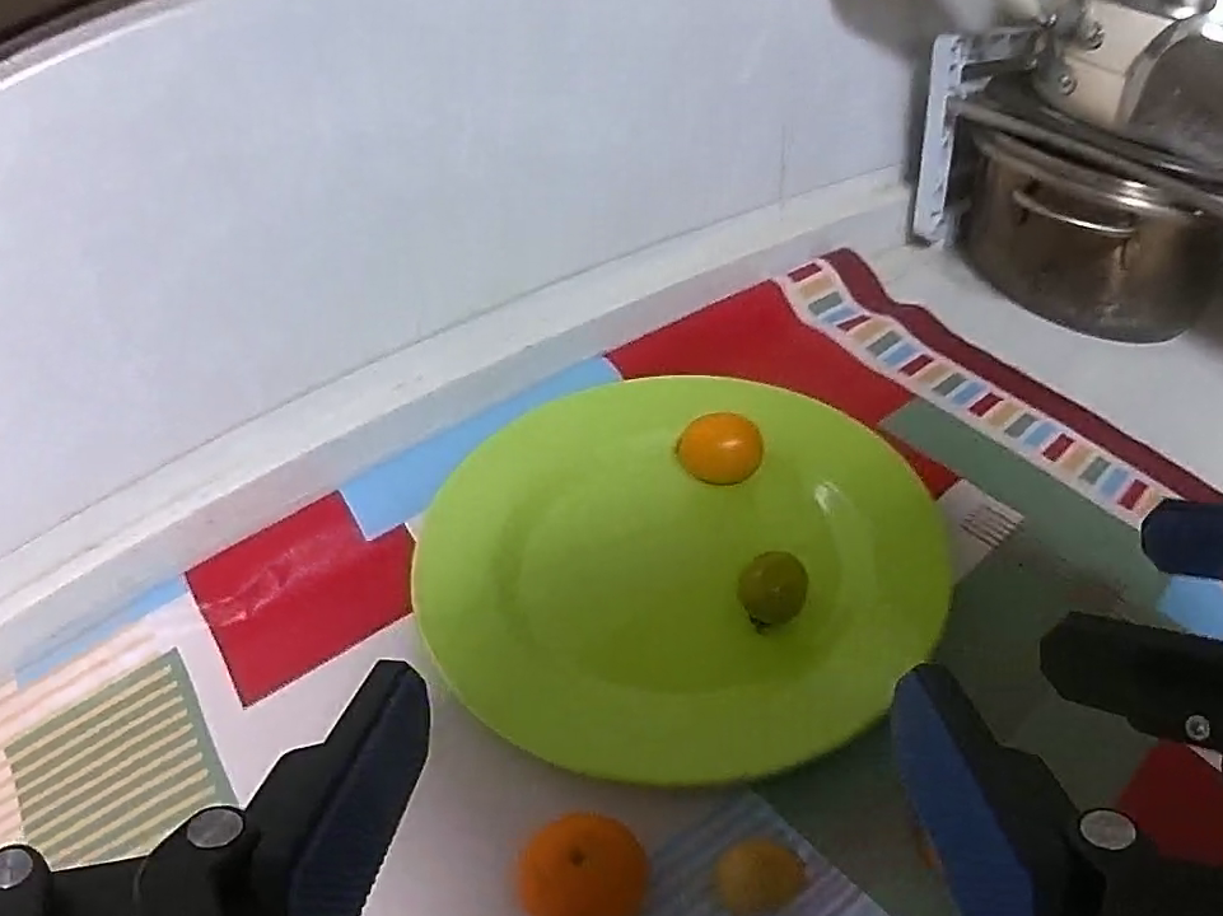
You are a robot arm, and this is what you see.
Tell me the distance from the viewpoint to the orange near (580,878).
It's about 19.9 centimetres away.
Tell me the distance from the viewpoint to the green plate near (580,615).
It's about 30.4 centimetres away.
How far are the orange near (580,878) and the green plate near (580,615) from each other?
I'd say 12.0 centimetres.
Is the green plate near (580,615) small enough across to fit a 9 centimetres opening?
no
